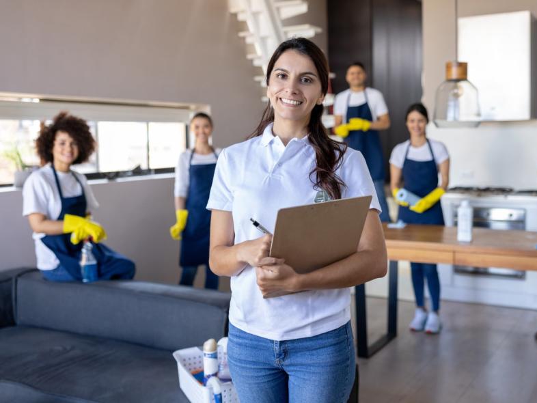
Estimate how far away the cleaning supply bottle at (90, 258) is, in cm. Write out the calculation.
Endpoints: (85, 240), (91, 282)
Actual span ≈ 21.4 cm
Apparent span = √((91 - 85)² + (282 - 240)²) = 42 px
Focal length ≈ 660 px
Distance from the camera = focal length · actual span / apparent span = 660 · 21.4 / 42 = 336.3 cm
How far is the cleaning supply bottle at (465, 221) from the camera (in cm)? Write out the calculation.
Endpoints: (465, 199), (464, 242)
Actual span ≈ 23.3 cm
Apparent span = √((465 - 464)² + (242 - 199)²) = 43 px
Distance from the camera = focal length · actual span / apparent span = 660 · 23.3 / 43 = 357.6 cm
